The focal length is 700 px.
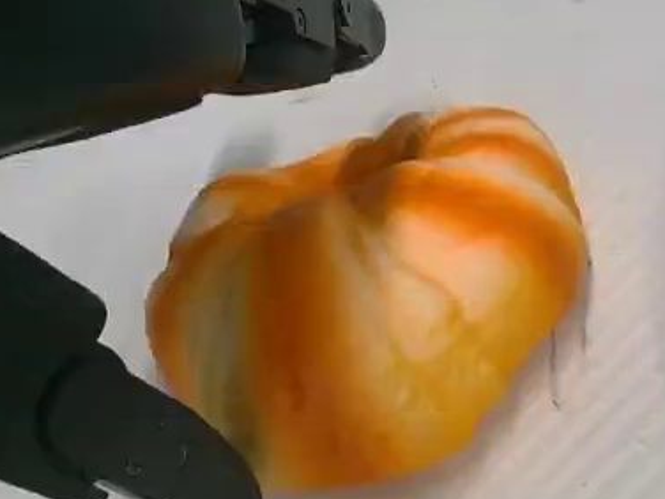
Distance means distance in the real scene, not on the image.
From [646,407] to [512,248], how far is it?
0.152ft

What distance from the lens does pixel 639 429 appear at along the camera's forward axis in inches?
6.11

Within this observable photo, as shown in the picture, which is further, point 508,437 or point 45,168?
point 45,168

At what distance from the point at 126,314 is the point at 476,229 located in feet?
0.438

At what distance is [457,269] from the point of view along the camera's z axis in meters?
0.147

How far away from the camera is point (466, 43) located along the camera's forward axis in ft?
0.827

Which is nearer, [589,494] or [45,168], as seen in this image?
[589,494]

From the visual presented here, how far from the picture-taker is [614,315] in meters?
0.172

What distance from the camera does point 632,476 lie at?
15.0 cm

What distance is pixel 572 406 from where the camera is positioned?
0.163 m

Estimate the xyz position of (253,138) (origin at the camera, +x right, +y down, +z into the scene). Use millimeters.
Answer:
(-30, -42, 265)

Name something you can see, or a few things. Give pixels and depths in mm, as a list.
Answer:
- orange-and-cream striped bread roll [388, 308]: 142 mm

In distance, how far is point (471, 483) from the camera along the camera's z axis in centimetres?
16.0

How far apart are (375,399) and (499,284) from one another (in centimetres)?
3.5

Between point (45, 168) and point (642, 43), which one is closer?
point (642, 43)

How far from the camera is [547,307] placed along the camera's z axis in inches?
6.07

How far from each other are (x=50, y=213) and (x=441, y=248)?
201 mm

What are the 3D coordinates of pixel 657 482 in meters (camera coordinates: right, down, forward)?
(0.065, 0.047, 0.148)
